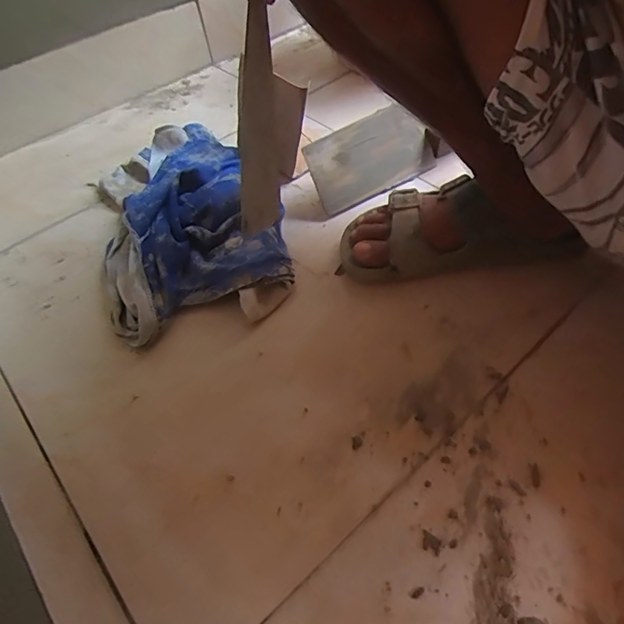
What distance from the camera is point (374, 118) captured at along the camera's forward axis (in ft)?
1.772

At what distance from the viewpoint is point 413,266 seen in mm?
461

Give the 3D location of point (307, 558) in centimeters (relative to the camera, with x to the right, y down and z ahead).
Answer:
(-0.3, 17.7, 33.3)

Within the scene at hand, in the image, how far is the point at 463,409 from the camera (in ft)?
1.286

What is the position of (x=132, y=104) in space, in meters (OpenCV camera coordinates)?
(-0.280, -0.323, 0.723)

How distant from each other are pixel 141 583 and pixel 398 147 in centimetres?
50.5

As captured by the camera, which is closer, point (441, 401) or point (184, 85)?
point (441, 401)

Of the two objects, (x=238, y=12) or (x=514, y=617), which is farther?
(x=238, y=12)

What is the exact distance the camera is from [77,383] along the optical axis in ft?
1.421

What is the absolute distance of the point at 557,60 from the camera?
0.300 m

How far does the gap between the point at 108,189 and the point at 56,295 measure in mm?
154

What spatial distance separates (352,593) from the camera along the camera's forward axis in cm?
31.9

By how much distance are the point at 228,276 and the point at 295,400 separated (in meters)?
0.139

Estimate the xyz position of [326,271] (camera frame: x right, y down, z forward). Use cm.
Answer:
(1.5, -4.3, 49.6)

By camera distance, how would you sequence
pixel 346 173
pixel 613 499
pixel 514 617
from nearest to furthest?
1. pixel 514 617
2. pixel 613 499
3. pixel 346 173

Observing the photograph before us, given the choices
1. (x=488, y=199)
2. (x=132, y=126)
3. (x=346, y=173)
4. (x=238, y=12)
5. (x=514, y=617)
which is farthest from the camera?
(x=238, y=12)

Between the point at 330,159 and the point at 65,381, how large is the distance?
0.357 m

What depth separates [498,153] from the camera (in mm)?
414

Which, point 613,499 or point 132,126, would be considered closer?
point 613,499

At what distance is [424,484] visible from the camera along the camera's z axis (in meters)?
0.358

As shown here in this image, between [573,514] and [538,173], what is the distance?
26.0cm

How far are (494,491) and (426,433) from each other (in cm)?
6.4

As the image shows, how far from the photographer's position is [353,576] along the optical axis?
32.5 centimetres
